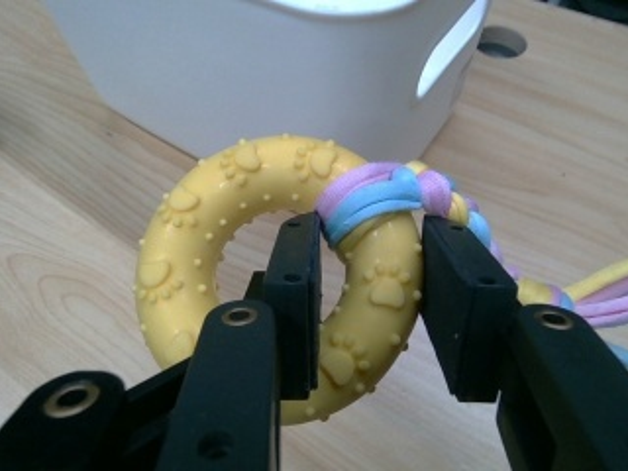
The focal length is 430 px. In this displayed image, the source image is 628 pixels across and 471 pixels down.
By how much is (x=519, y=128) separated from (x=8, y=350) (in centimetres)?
36.1

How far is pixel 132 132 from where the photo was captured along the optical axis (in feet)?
1.09

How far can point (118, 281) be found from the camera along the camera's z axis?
262mm

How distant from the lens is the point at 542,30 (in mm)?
379

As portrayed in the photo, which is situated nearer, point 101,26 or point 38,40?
point 101,26

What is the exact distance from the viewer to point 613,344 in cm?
22.0

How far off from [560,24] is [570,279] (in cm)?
27.4

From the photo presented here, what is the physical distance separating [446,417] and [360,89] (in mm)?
163

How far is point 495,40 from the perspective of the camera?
375 mm

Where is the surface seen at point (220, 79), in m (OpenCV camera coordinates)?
(-0.045, -0.076, 0.211)

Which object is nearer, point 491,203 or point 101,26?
point 101,26

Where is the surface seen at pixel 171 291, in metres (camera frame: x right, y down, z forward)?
(-0.032, 0.013, 0.098)

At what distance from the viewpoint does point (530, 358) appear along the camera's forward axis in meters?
0.06

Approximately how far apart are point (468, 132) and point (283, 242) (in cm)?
26.6

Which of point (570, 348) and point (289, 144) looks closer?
point (570, 348)

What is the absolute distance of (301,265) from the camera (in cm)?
7.9

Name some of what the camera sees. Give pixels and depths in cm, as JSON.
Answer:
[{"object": "white bin", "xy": [295, 67], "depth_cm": 17.5}]

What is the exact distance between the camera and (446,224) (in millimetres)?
96
